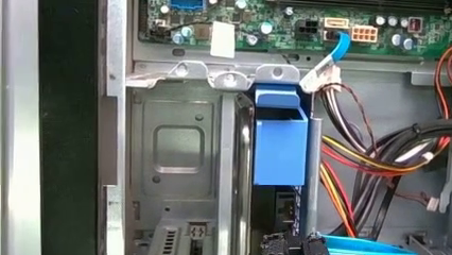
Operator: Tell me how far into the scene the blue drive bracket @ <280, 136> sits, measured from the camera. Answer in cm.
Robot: Depth: 16.7cm.
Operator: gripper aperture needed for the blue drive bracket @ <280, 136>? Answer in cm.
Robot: Best guess: 2.1cm.
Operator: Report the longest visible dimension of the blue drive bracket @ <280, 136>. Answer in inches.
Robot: I'd put the blue drive bracket @ <280, 136> at 1.6in.
